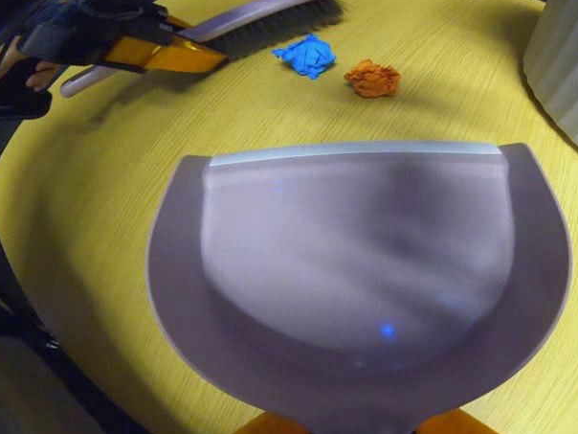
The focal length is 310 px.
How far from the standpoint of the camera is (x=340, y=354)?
0.445 feet

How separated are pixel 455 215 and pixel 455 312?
2.34 inches

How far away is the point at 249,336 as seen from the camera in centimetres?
14.8

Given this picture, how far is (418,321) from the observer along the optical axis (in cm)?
13.3

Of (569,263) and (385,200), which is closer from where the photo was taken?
(569,263)

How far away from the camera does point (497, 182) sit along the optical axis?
143mm

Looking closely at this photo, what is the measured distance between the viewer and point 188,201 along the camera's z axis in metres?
0.174

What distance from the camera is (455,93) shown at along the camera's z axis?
203mm

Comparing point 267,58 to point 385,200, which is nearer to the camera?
point 385,200

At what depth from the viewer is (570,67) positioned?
116mm

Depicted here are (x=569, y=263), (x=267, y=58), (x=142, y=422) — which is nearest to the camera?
(x=569, y=263)

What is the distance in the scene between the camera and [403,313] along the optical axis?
13.7 cm

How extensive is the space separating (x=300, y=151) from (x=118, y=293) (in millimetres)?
201

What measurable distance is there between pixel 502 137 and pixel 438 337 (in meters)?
0.172

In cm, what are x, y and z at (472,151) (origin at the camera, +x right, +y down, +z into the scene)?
(10.1, -4.6, 14.8)

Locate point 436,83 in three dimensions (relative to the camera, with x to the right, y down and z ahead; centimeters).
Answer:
(11.2, -13.0, 21.0)

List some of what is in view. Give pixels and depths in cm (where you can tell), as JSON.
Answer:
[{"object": "lilac dustpan", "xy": [360, 257], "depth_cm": 15.4}, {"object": "broom", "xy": [268, 9]}]

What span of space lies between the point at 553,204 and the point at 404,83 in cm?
16.6
